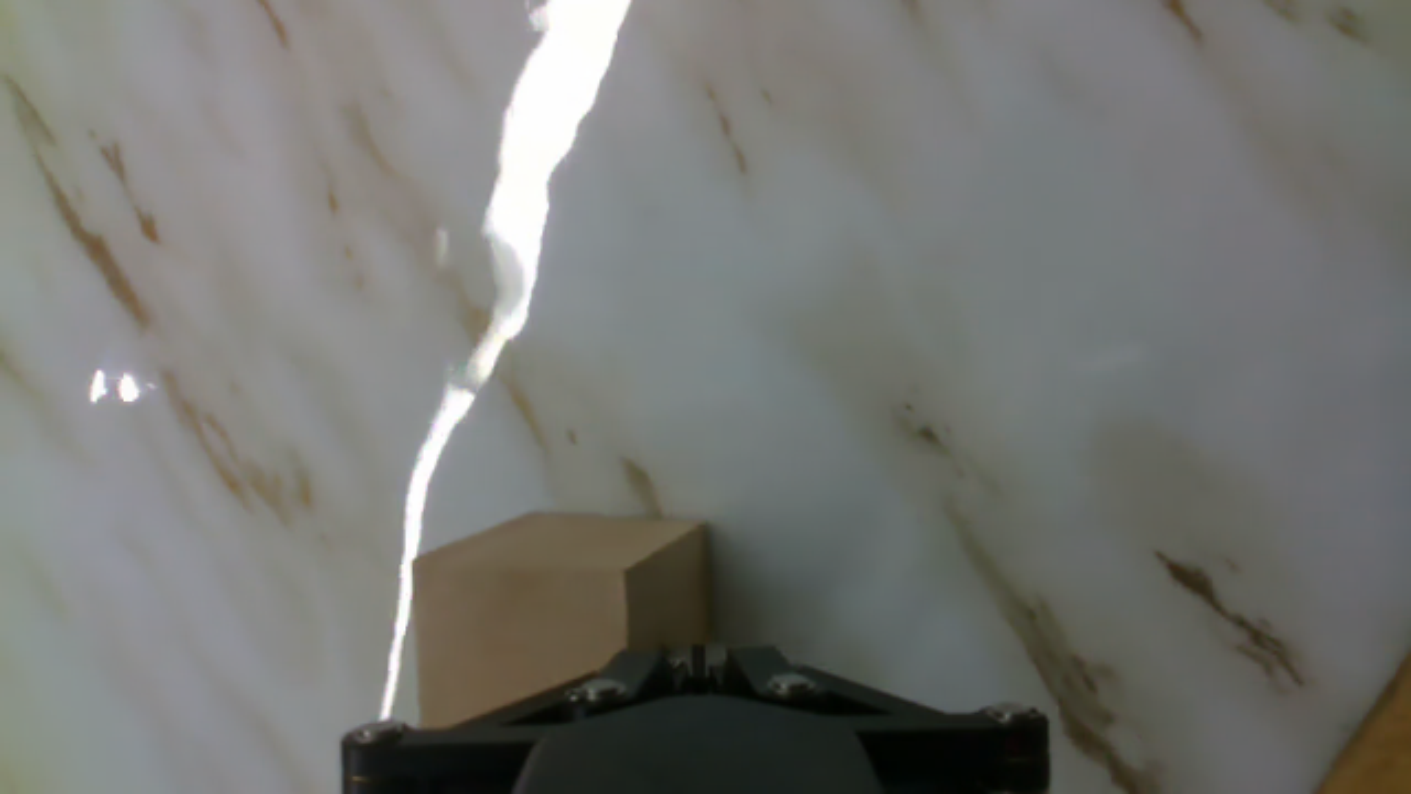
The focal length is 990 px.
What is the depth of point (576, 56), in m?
0.296
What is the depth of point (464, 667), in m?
0.239
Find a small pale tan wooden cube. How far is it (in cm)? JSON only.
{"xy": [556, 592], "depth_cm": 23.1}
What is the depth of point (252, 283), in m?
0.336
